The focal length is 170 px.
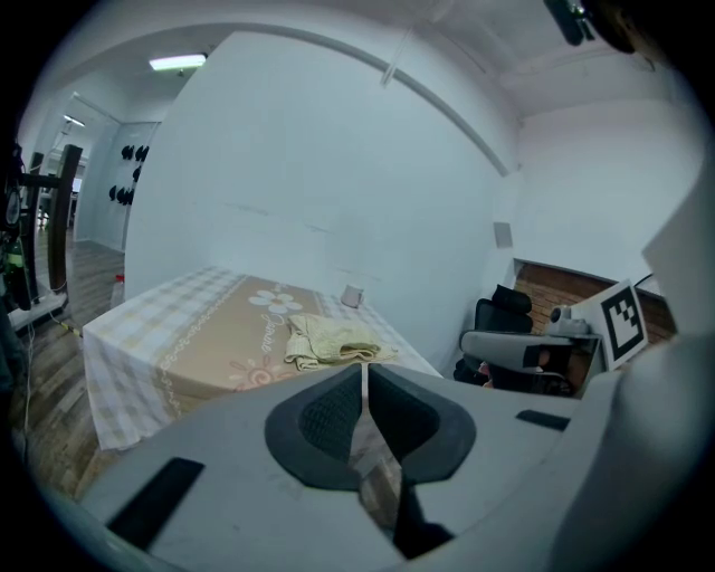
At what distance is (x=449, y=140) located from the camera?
824mm

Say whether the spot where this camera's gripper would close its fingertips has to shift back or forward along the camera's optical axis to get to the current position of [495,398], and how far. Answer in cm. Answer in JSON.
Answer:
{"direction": "back", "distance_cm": 5.9}

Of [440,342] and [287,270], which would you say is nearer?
[287,270]

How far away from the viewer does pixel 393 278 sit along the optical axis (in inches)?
36.57

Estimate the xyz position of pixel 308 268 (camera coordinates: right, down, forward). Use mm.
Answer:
(-240, -73, 760)

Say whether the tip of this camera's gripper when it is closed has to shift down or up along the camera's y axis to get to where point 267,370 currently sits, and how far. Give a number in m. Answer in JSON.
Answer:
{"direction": "down", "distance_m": 0.095}

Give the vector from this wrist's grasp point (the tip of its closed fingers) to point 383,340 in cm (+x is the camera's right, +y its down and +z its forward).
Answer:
(6.7, 12.7, 41.7)

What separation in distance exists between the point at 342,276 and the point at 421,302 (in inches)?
21.83

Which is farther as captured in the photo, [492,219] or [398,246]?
[492,219]

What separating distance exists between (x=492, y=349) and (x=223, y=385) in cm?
33.5

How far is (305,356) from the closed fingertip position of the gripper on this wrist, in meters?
0.232

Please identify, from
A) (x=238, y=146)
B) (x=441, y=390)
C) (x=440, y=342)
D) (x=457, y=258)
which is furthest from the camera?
(x=440, y=342)

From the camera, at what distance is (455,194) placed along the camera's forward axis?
36.95 inches

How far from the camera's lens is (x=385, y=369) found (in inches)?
4.04

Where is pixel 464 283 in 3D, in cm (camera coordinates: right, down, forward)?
(78.4, -0.9, 116.1)

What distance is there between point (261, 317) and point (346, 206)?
60.2 centimetres

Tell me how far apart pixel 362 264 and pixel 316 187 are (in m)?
0.425

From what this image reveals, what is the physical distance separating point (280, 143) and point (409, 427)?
931 millimetres

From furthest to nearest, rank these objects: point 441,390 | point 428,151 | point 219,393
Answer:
1. point 428,151
2. point 219,393
3. point 441,390

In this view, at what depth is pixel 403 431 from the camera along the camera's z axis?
2.72 inches

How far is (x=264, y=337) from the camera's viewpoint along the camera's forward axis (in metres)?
0.331

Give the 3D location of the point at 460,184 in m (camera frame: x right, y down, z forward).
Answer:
(0.671, -0.669, 0.936)

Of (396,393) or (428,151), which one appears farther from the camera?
(428,151)

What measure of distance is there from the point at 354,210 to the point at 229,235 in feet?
1.889

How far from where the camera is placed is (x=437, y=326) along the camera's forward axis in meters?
1.168

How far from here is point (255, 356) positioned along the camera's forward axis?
26.8cm

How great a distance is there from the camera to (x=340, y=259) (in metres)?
0.801
